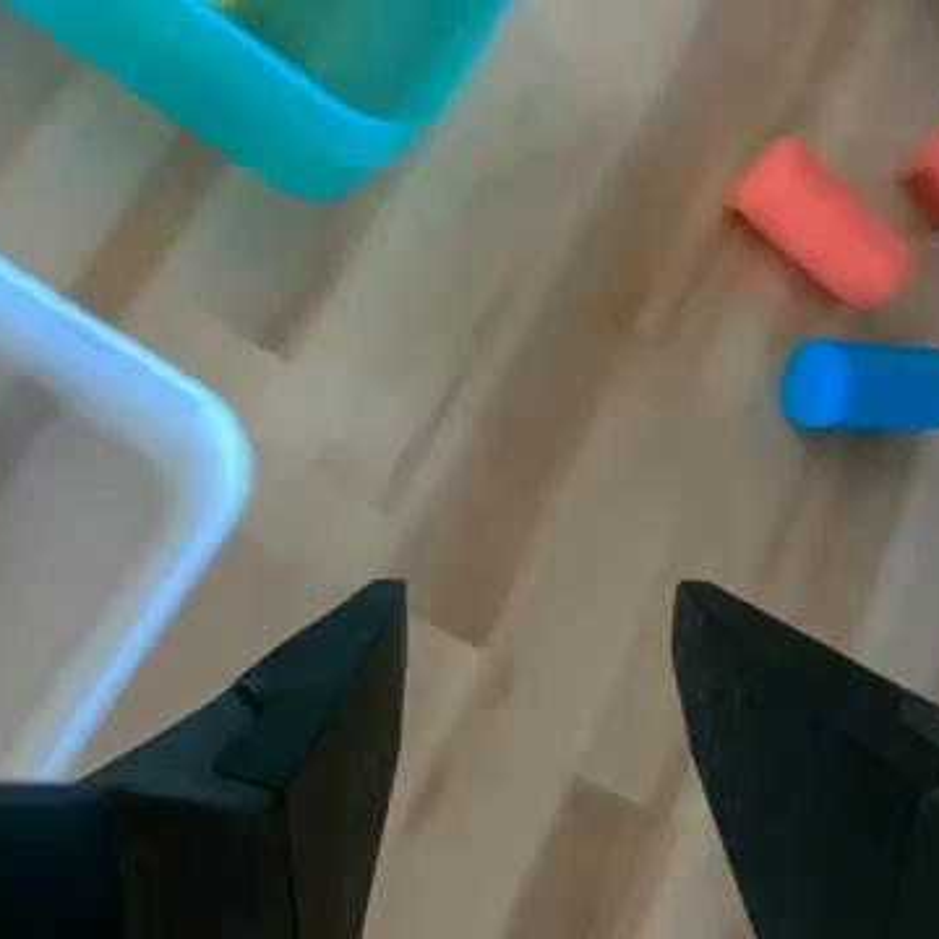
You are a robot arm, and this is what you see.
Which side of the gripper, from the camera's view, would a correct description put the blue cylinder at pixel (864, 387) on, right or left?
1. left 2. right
2. right

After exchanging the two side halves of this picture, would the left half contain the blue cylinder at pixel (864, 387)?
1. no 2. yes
2. yes

